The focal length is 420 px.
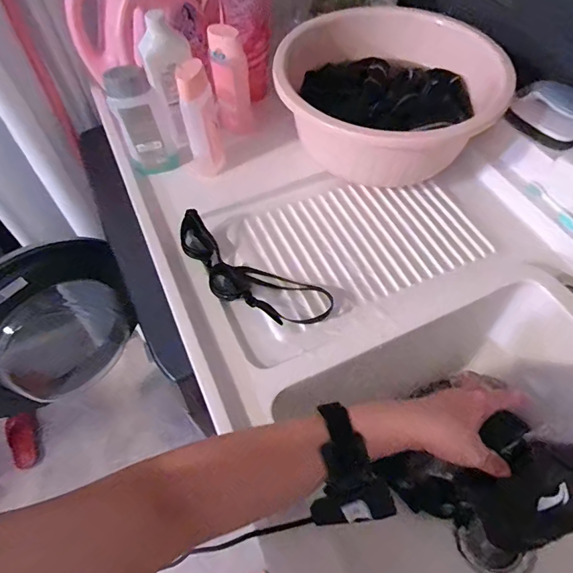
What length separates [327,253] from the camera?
1.987ft

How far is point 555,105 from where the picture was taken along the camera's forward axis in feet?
1.96

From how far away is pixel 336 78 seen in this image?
2.315 feet

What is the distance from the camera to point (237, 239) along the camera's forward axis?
1.980ft

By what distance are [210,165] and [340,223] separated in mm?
222

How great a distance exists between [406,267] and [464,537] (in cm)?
39.9

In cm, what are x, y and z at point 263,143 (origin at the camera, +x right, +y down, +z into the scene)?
(-4.2, -25.9, 76.2)

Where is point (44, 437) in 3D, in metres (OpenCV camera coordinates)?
(-0.802, 0.500, 1.391)

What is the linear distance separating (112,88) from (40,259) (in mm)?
483

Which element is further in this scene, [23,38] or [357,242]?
[23,38]

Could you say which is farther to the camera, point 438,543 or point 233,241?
point 438,543

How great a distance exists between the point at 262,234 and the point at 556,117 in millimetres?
446

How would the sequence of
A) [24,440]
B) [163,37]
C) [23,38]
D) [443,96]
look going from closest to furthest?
1. [163,37]
2. [443,96]
3. [23,38]
4. [24,440]

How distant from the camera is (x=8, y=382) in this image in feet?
3.18

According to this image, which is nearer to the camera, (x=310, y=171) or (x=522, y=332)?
(x=522, y=332)

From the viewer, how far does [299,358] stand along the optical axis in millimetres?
515

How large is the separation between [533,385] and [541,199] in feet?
0.89

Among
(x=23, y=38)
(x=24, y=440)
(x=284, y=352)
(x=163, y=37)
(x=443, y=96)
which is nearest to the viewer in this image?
(x=284, y=352)

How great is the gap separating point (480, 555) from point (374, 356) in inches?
13.85

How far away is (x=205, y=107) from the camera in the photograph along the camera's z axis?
593 millimetres

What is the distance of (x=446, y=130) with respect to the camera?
535 millimetres

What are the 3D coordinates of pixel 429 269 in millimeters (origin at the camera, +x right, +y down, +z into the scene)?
(201, -24, 595)

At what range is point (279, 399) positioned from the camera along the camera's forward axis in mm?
481
